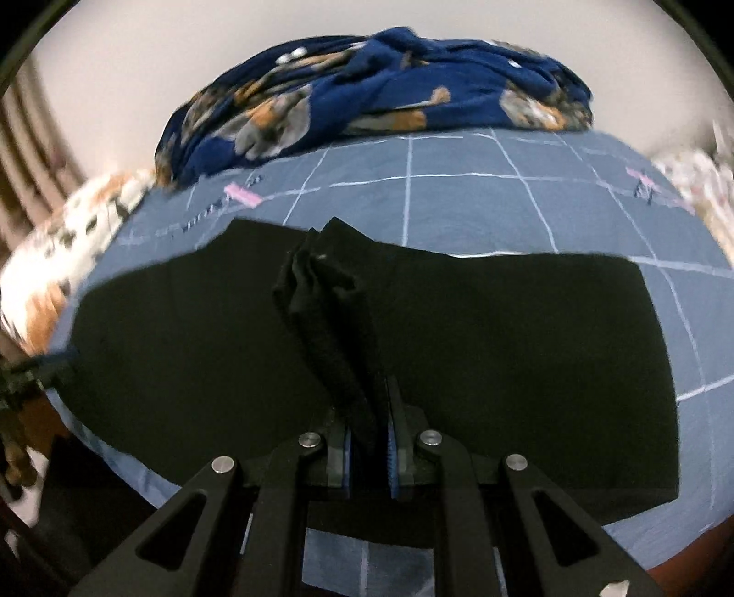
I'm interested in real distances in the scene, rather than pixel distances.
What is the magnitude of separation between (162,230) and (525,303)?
19.60 inches

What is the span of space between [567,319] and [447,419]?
0.098m

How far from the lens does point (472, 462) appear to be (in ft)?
0.230

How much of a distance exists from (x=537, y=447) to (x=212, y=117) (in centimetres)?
55.8

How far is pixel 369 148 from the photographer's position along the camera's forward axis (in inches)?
13.21

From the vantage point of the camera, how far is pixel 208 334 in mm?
177

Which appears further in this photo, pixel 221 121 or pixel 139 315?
pixel 221 121

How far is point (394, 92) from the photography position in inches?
11.17

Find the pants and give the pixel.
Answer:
[335, 303]

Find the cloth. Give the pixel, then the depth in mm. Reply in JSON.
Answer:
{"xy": [528, 345], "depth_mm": 136}

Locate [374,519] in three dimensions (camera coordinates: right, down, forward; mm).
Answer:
(5, 89, 97)

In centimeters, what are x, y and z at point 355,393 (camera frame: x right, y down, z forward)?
(-0.3, 2.5, 8.2)

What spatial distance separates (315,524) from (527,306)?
6.46 inches

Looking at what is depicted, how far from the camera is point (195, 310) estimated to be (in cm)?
19.5

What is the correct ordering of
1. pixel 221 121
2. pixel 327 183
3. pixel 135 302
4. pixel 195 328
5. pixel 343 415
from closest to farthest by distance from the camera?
pixel 343 415
pixel 195 328
pixel 135 302
pixel 327 183
pixel 221 121

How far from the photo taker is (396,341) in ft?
0.494

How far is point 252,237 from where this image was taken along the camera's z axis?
23.0 cm

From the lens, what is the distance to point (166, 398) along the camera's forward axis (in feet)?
0.503

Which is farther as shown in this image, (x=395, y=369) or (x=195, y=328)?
(x=195, y=328)
